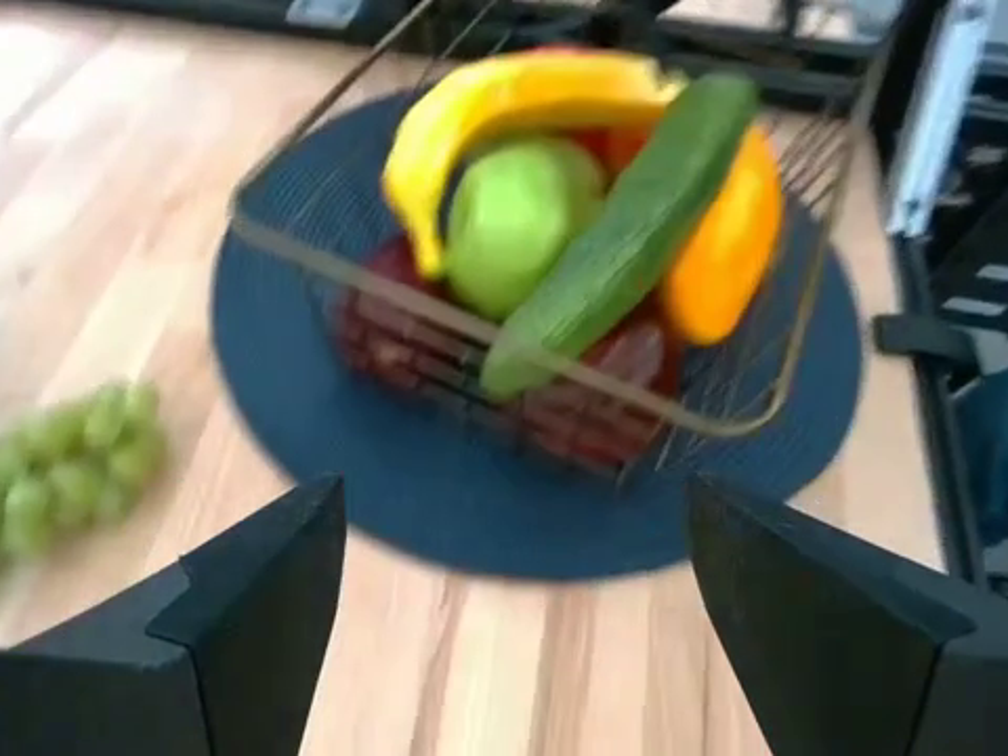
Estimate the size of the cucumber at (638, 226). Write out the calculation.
Real size ≈ 16.4 cm
Edges: (508, 399), (749, 81)
Apparent size = √((749 − 508)² + (399 − 81)²) = 399 px
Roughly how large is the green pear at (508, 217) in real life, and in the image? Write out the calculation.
Real size ≈ 9.0 cm
Edges: (451, 286), (572, 143)
Apparent size = √((572 − 451)² + (286 − 143)²) = 187 px
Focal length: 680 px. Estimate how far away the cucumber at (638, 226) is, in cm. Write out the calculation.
Depth = focal length × real size ÷ apparent size = 680 × 16.4 ÷ 399 = 27.9 cm
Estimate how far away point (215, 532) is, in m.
0.326
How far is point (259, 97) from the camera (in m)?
0.496
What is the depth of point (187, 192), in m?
0.444
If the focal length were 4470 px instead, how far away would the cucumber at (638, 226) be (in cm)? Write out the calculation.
Depth = focal length × real size ÷ apparent size = 4470 × 16.4 ÷ 399 = 183.7 cm
